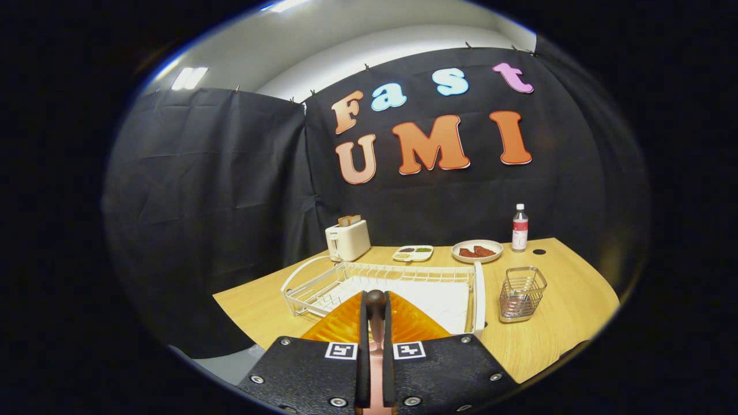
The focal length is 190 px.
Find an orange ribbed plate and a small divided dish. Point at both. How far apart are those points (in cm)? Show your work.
Orange ribbed plate: at (413, 324), depth ≈ 9.0 cm
Small divided dish: at (413, 253), depth ≈ 72.0 cm
Difference across the image ≈ 16.4 cm
Depth difference = 72.0 − 9.0 = 63.0 cm
Distance = √(difference across the image² + depth difference²) = √(16.4² + 63.0²) = 65.1 cm
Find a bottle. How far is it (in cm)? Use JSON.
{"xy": [520, 228], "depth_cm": 52.0}
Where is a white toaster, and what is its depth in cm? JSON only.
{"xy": [347, 238], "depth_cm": 71.8}
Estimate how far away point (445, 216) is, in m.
0.85
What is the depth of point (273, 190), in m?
1.05
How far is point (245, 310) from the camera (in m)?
0.36
